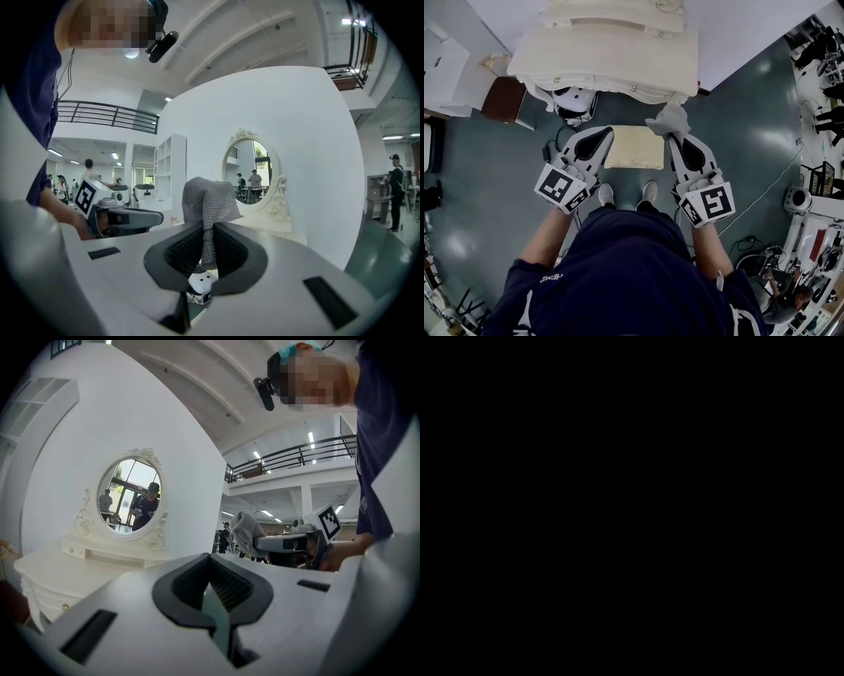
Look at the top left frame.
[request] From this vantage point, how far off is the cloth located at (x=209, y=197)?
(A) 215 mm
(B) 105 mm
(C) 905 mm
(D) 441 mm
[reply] (B) 105 mm
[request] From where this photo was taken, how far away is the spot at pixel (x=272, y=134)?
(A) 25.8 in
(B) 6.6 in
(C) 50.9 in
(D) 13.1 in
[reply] (A) 25.8 in
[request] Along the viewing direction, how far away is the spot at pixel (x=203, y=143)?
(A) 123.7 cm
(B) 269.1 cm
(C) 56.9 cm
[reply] (A) 123.7 cm
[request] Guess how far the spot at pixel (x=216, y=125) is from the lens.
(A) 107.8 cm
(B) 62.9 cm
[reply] (A) 107.8 cm
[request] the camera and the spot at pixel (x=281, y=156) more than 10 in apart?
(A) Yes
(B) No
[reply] (A) Yes
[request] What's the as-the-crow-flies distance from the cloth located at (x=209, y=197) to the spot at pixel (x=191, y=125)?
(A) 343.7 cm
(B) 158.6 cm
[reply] (B) 158.6 cm
